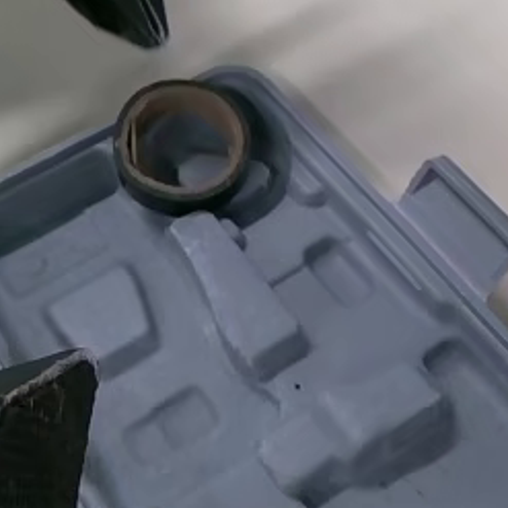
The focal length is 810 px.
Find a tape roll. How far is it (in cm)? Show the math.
Location: (179, 124)
Opposite edges: (114, 148), (249, 148)
Apparent size = 249 - 114 = 135 px
Actual size ≈ 4.2 cm
Depth = focal length × actual size / apparent size = 810 × 4.2 / 135 = 25.2 cm
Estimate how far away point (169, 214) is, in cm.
25.0
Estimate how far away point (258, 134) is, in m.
0.264
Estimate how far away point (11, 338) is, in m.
0.231
